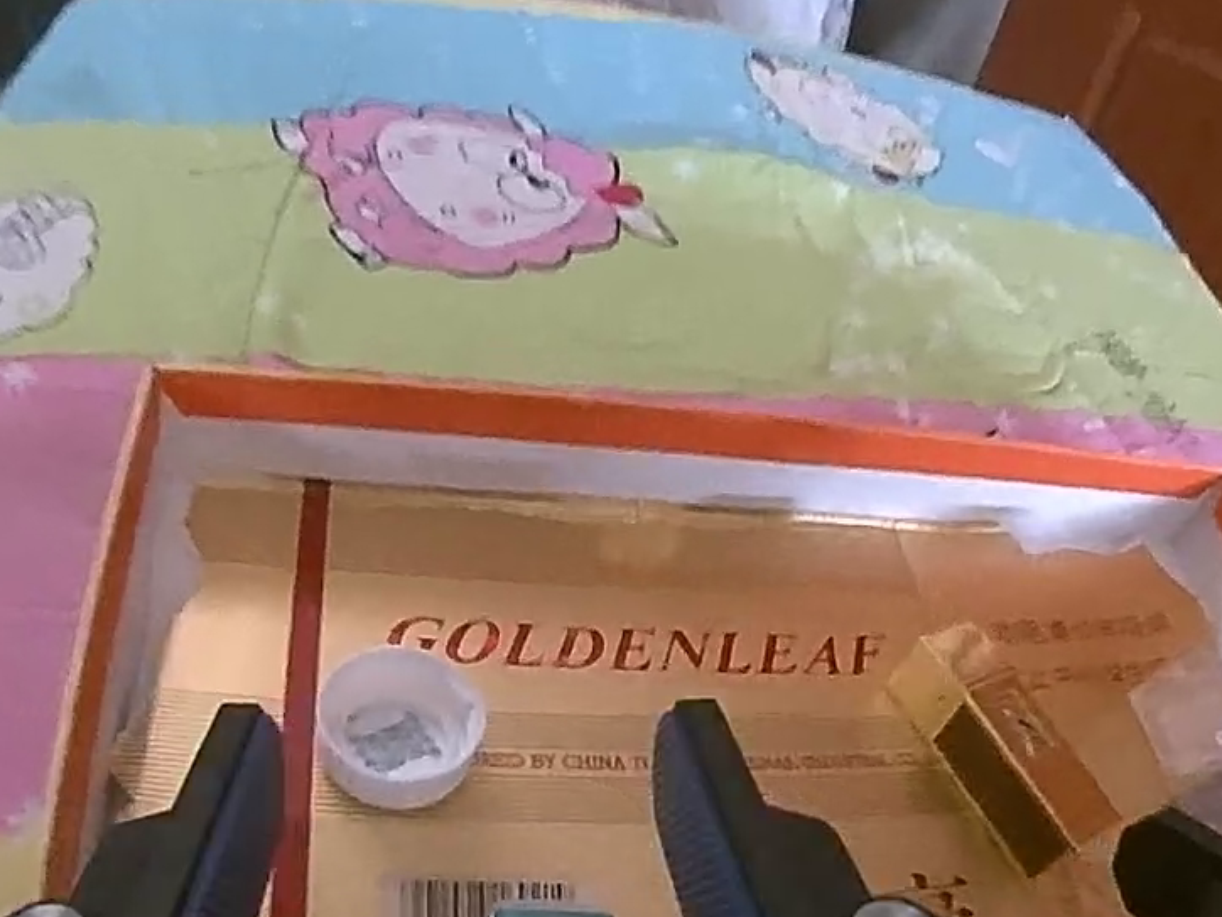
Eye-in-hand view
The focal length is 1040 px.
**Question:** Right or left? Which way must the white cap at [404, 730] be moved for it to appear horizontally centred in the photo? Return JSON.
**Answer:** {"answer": "right"}

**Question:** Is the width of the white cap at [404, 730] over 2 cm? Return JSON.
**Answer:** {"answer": true}

